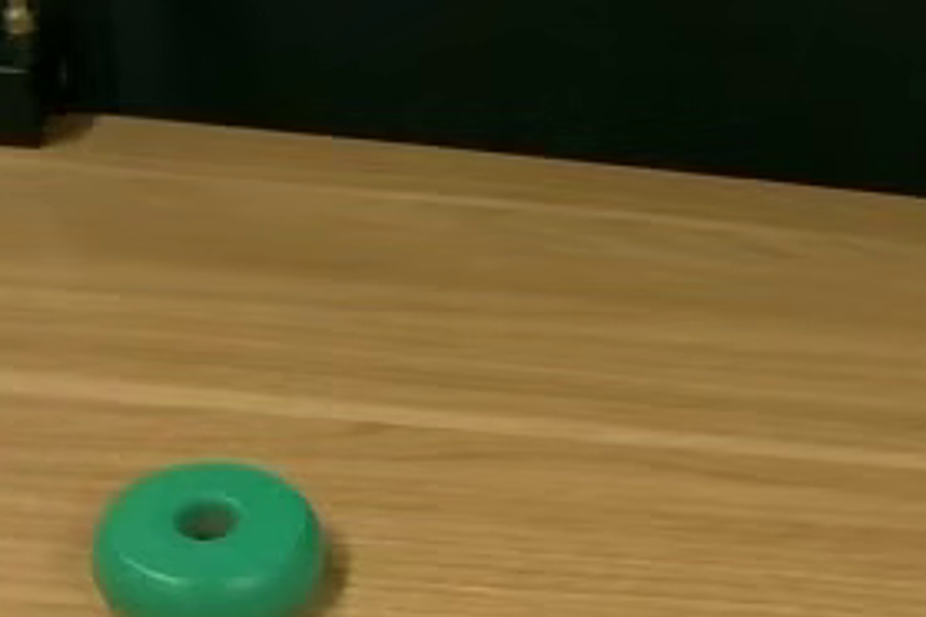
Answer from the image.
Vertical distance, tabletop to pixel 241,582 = 1.8 cm
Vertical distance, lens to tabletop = 22.8 cm
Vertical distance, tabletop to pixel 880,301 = 0.0 cm
